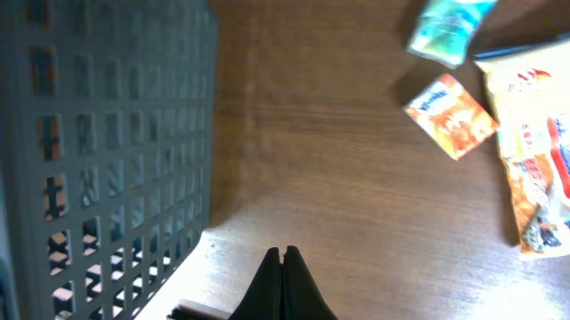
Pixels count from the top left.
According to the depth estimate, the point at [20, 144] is 15.3 centimetres from the camera.
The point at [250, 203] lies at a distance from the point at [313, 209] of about 8.8 centimetres.
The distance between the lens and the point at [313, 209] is 37.5 centimetres.
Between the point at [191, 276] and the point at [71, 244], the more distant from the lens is the point at [191, 276].
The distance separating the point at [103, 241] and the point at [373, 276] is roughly 30.4 centimetres.
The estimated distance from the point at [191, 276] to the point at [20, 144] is 35.3 centimetres.
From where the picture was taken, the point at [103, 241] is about 22.2 centimetres away.
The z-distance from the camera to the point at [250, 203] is 39.9 centimetres.
